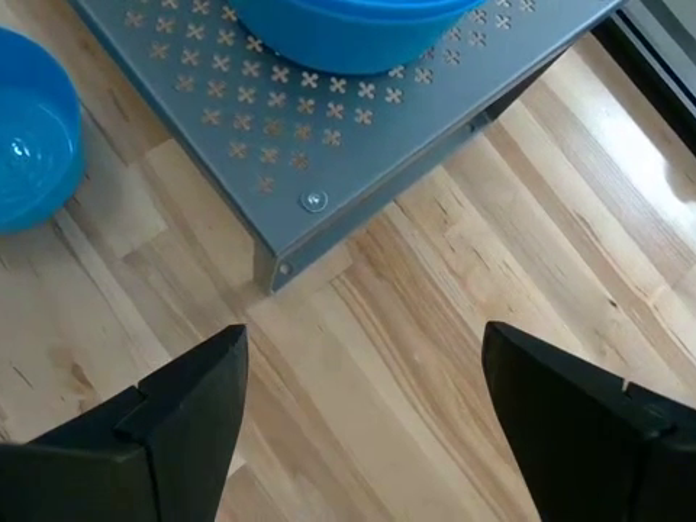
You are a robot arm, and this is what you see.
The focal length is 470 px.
### Quick one: pixel [192, 261] nearer the lens than pixel [637, 47]?
Yep.

### Distance, pixel [192, 261] to pixel [100, 152]? Round it.
0.09 meters.

### Find the distance between pixel [263, 170] and the camera. Round it.
0.17 meters.

### If I'm looking through this camera, how far away is pixel [289, 239]? Round it.
0.17 meters.

### What is the distance between the camera and pixel [122, 93]? Round it.
0.31 meters.

### Taking depth into account, what's the distance between pixel [637, 47] and pixel [2, 125]? Round it.
0.46 meters.

### Can you tell how far pixel [2, 125] is from the camera? Round it.
0.28 meters.

